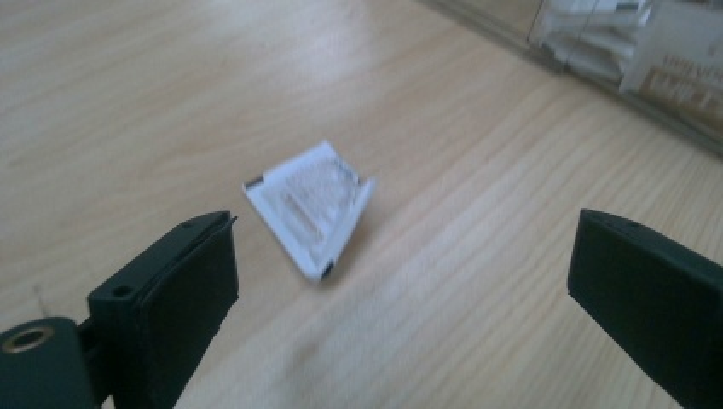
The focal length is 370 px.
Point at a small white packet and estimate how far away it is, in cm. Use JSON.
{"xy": [309, 196], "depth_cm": 17.2}
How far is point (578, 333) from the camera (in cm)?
14.4
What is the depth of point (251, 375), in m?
0.139
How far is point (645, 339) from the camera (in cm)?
7.5
